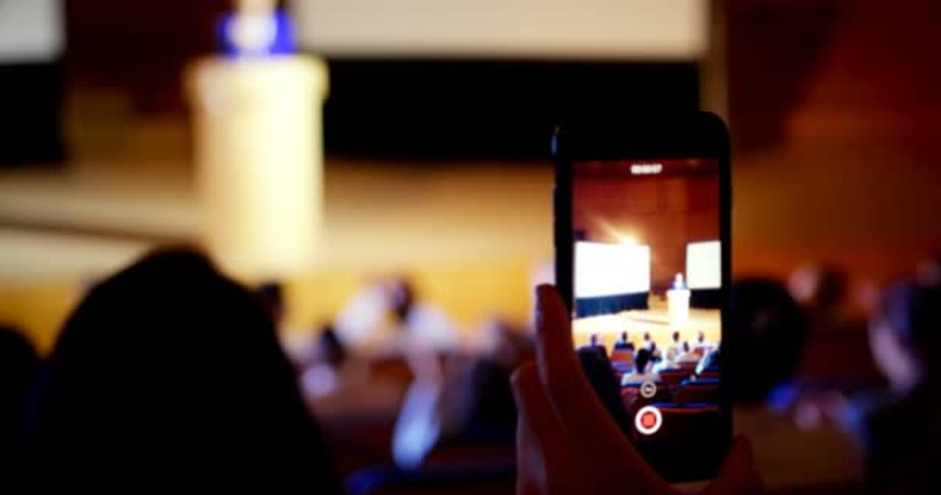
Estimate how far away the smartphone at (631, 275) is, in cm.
77.4
